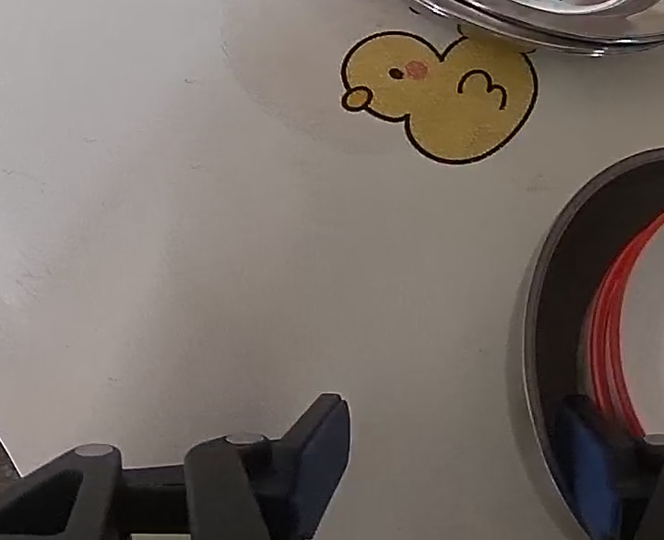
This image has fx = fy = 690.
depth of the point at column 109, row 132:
21 cm
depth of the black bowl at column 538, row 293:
15 cm
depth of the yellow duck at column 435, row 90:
23 cm
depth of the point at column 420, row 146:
22 cm
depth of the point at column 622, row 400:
13 cm
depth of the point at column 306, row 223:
21 cm
